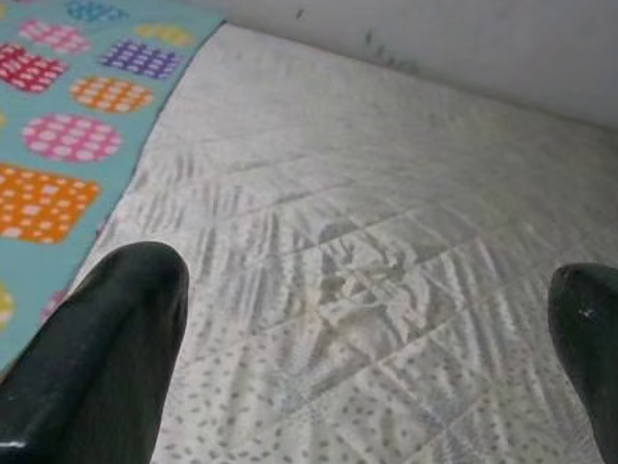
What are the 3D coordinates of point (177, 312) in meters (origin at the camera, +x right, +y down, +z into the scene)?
(-0.022, 0.014, 0.097)

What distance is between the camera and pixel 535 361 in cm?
67.1

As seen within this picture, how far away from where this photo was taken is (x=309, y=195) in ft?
2.788

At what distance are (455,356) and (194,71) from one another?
0.760 metres

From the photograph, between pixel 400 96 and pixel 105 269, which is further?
pixel 400 96

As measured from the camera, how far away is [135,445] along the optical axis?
0.079m

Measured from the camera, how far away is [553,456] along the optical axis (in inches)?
21.92

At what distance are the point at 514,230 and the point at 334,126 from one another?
388mm

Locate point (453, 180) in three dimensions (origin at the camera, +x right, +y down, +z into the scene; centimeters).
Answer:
(26.6, -9.3, 102.6)

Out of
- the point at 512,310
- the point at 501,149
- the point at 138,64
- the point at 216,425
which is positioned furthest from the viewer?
the point at 501,149

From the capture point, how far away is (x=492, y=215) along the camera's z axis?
3.132 feet

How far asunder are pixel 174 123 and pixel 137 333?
0.890m

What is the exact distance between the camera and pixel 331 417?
1.743 ft

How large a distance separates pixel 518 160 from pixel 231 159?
652 mm

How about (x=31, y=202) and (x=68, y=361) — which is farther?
(x=31, y=202)

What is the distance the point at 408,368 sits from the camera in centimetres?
60.9

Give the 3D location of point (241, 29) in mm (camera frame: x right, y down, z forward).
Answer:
(-161, -487, 1382)

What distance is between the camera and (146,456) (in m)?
0.086

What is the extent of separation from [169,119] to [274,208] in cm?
26.8

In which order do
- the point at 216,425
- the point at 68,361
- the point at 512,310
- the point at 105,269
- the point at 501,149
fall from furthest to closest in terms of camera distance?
the point at 501,149
the point at 512,310
the point at 216,425
the point at 105,269
the point at 68,361

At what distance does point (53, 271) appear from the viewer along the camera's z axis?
59.8cm

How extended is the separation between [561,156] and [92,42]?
1032 millimetres

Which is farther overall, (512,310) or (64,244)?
(512,310)
